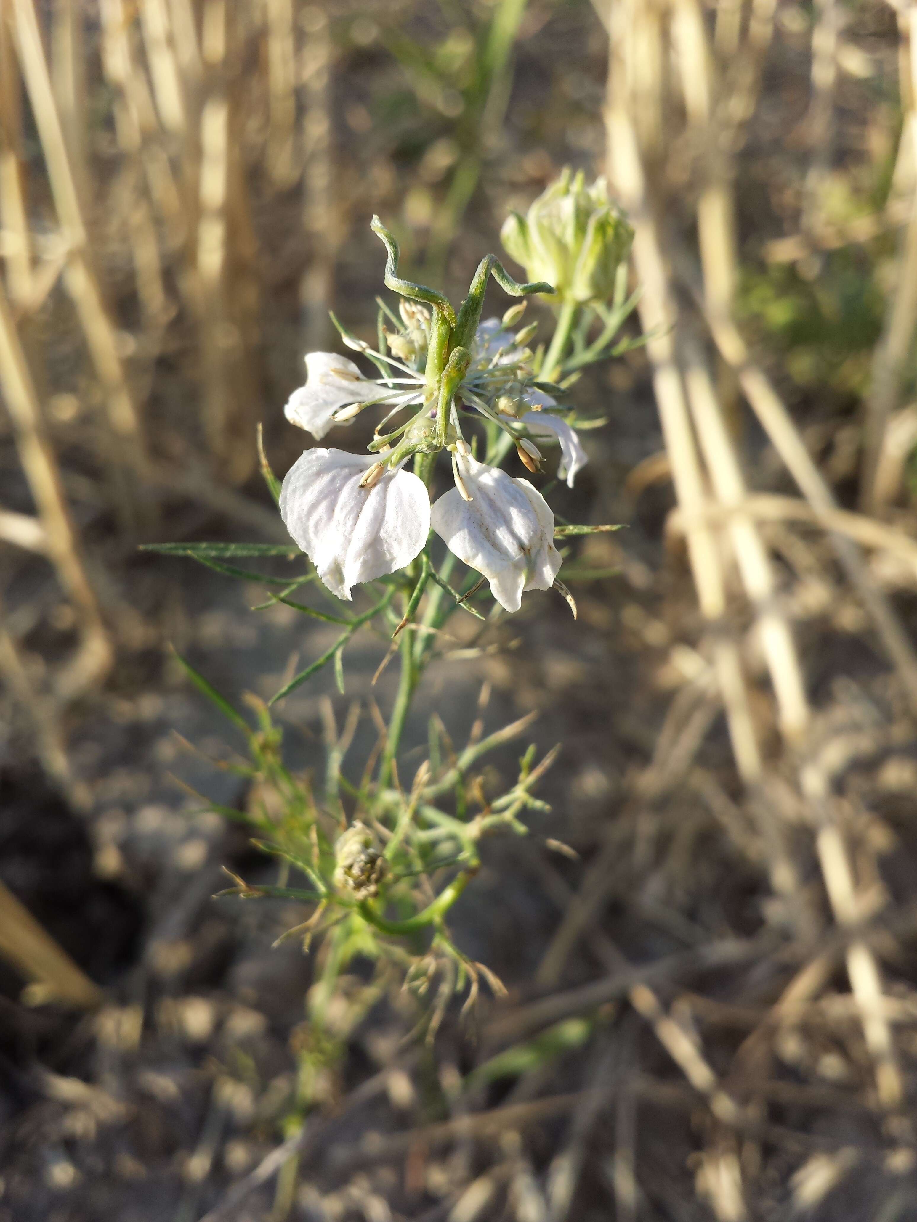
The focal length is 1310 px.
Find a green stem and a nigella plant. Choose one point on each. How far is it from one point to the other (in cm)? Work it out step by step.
Green stem: pixel (399, 708), depth ≈ 14.0 cm
Nigella plant: pixel (416, 584), depth ≈ 12.3 cm
Difference in the image plane ≈ 1.3 cm
Depth difference = 14.0 - 12.3 = 1.7 cm
Distance = √(difference in the image plane² + depth difference²) = √(1.3² + 1.7²) = 2.1 cm
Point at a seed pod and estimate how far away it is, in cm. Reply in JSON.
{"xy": [571, 239], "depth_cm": 13.1}
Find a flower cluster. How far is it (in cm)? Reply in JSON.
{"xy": [434, 419], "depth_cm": 11.7}
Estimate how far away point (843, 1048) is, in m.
0.199
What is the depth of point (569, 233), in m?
0.131
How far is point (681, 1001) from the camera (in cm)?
20.2
